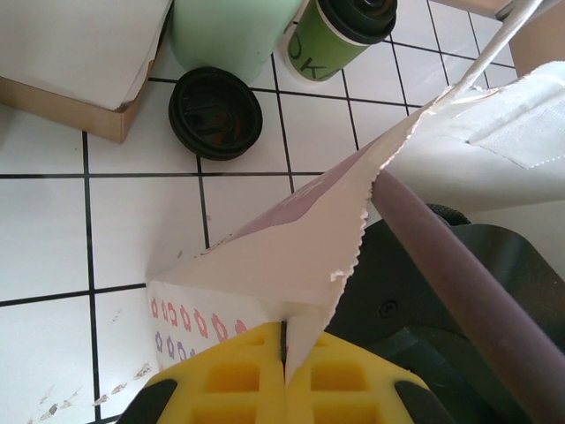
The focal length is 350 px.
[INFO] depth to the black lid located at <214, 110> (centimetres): 34.6
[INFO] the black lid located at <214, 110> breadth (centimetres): 8.8
